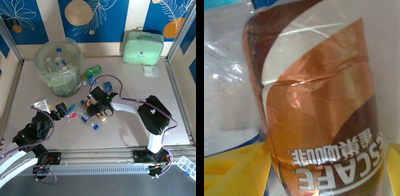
Determine the displacement, expressed in the gripper frame, that brings the fingertips to the orange-labelled bottle @ (319, 93).
left 0.4 cm / up 4.3 cm / back 1.4 cm
